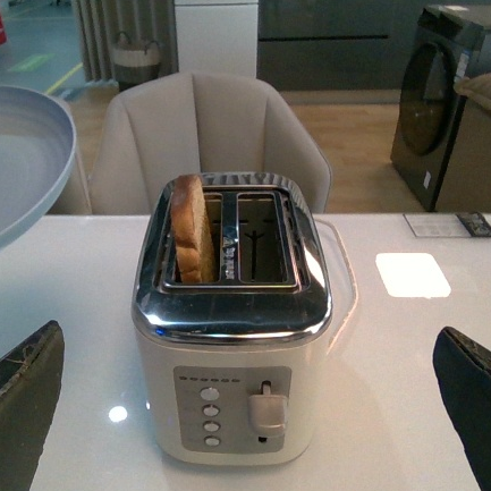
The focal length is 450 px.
<question>How far in front of the end effector tip, along its axis, is the bread at (192, 229)?</question>
<answer>Only counting the approach direction, the bread at (192, 229) is forward of the fingertip plane by 9.7 inches.</answer>
<question>How far left or right should I steer the arm to line up with the bread at (192, 229)?</question>
<answer>To be in line with the bread at (192, 229), the fingertips should slide 0.9 inches left.</answer>
